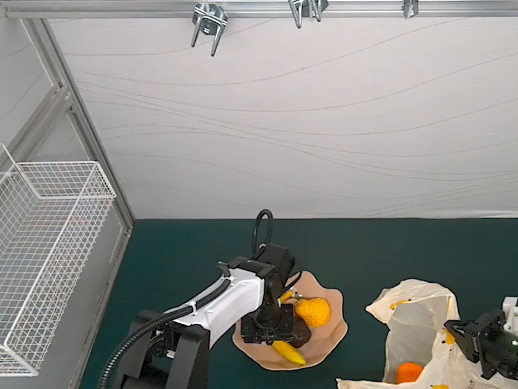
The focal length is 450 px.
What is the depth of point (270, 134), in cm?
107.7
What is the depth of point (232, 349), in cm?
92.8
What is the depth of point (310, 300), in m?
0.98
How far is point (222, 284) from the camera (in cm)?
64.3
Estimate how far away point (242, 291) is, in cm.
64.6
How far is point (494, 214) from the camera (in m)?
1.29
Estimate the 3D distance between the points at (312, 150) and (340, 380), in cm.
58.2
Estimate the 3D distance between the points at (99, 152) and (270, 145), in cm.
40.9
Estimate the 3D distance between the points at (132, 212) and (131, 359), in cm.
82.9
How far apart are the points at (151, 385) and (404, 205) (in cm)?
89.8
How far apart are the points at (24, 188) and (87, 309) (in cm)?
38.4
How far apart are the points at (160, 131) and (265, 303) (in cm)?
57.5
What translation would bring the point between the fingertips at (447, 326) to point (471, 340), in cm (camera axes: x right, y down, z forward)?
1.1, 0.7, -9.9
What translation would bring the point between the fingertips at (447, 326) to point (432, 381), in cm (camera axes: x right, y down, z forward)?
-4.1, 8.0, -6.5
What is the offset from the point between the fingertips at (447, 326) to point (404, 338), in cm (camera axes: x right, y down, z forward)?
-4.0, 5.5, 19.5
